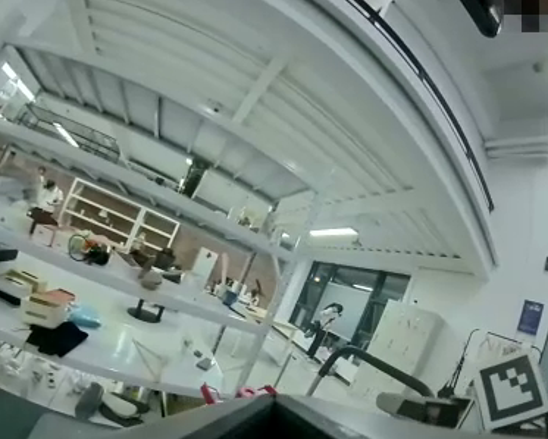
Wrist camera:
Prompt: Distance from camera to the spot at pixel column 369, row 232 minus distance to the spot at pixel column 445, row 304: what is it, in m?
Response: 1.05 metres.

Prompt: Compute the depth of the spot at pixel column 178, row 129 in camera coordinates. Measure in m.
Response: 1.29 metres.

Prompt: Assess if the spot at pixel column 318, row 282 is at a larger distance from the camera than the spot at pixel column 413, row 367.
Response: Yes.

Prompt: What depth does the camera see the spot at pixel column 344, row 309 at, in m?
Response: 4.69 metres.

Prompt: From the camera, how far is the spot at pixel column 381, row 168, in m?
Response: 2.39 metres.

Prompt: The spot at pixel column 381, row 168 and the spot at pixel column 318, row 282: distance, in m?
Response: 3.65 metres.

